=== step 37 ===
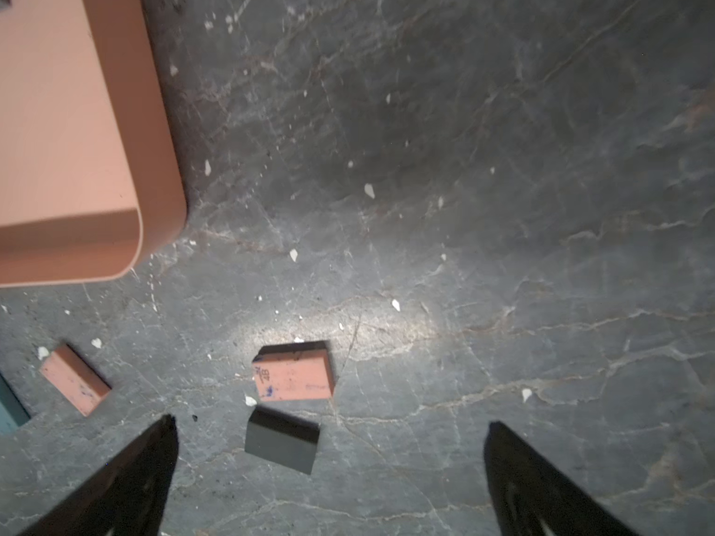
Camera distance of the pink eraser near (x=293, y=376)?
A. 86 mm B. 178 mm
B
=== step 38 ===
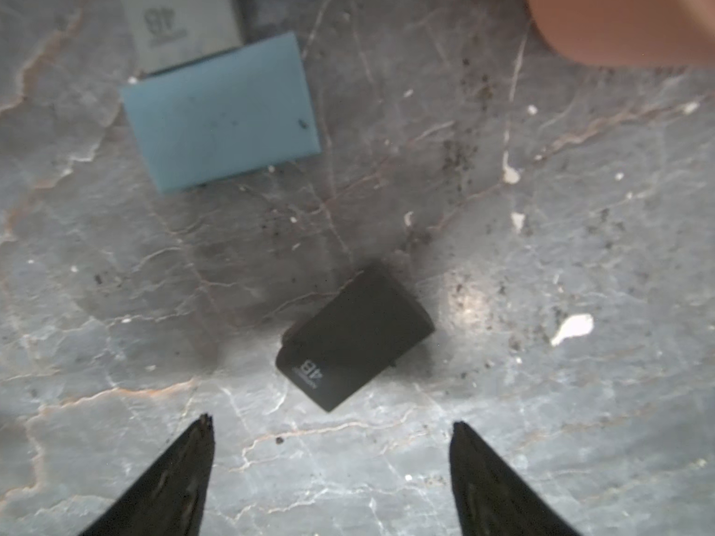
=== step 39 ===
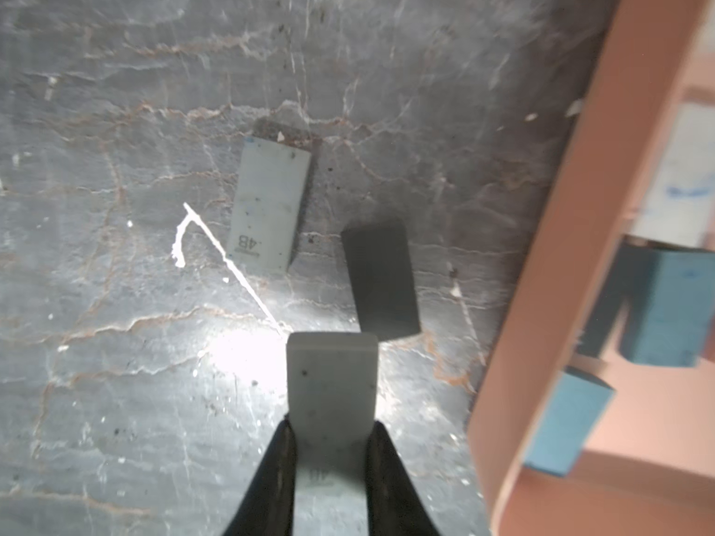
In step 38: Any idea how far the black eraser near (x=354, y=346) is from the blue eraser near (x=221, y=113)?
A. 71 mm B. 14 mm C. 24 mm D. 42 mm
A
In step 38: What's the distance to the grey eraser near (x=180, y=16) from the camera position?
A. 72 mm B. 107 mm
A
